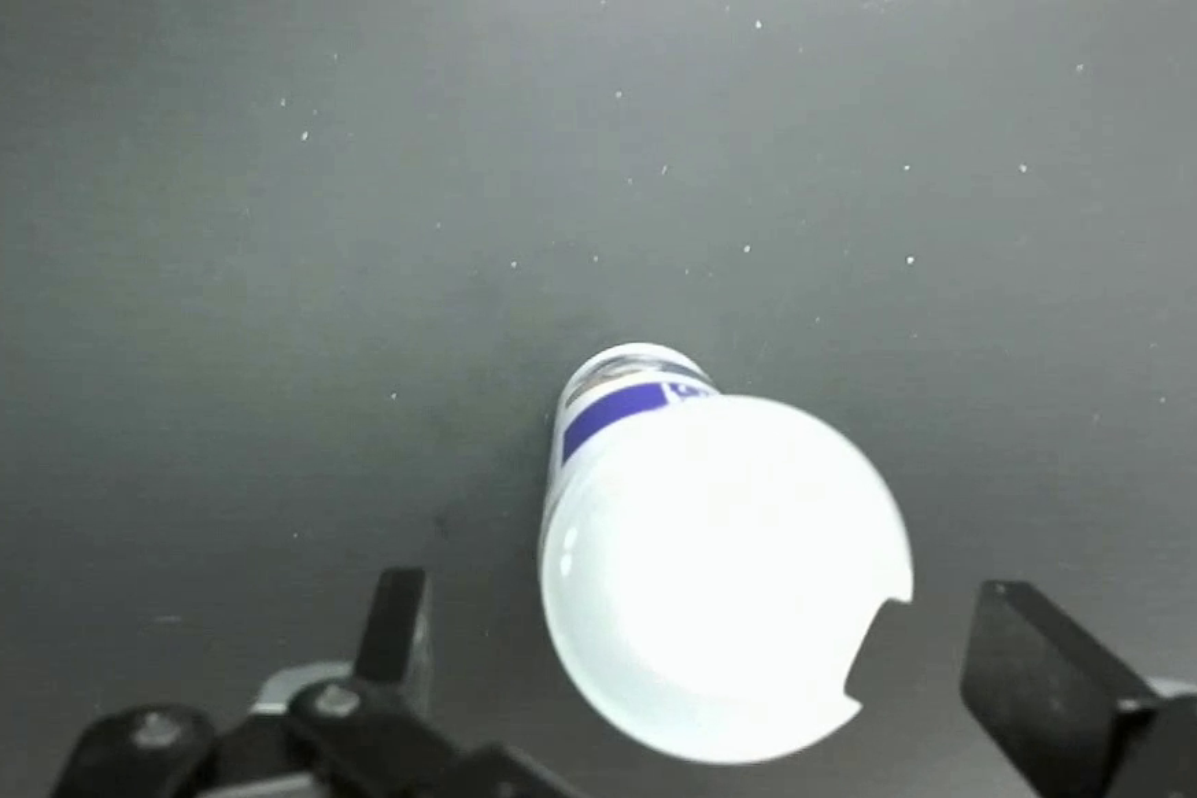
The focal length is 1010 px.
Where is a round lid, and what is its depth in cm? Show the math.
Pixel: (730, 576)
Endpoints: (623, 732), (781, 403)
Apparent size = √((781 − 623)² + (732 − 403)²) = 365 px
True size ≈ 7.6 cm
Depth = focal length × true size ÷ apparent size = 1010 × 7.6 ÷ 365 = 21.0 cm
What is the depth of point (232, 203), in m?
0.359
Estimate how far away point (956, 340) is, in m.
0.358
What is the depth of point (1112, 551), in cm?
37.6
